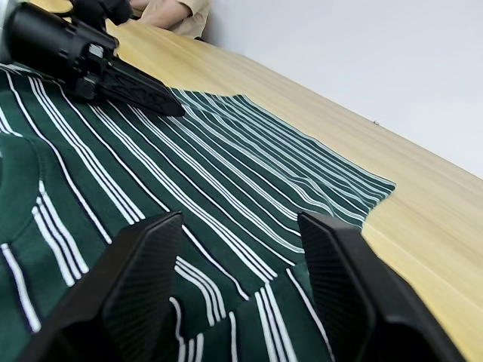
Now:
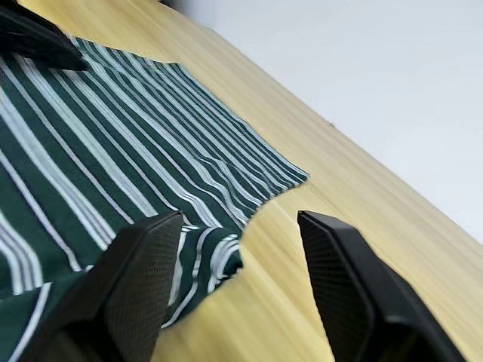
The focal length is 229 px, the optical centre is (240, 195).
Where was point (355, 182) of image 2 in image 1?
[417, 179]
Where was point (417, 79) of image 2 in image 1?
[469, 65]
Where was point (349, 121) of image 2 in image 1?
[397, 119]
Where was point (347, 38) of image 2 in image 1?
[383, 37]
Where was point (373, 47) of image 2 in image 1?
[414, 41]
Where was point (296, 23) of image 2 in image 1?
[327, 34]
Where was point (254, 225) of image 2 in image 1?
hidden
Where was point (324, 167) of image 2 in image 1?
[379, 165]
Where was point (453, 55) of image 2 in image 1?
out of view
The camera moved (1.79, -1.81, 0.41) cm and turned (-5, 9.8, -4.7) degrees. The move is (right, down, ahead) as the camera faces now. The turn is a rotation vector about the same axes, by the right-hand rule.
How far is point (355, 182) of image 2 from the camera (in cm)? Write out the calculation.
Same point in image 1: (417, 179)
Lens distortion: small
With the camera's turn undone = (417, 179) rotated by (5, -9.8, 4.7) degrees = (364, 173)
Shift in x = 364 − 355 = 9 px, too small to triangulate
Depth by eye ≈ 41.7 cm
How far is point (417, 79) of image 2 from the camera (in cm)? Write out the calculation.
Same point in image 1: (469, 65)
Lens distortion: too large to triangulate
Depth by eye ≈ 53.8 cm
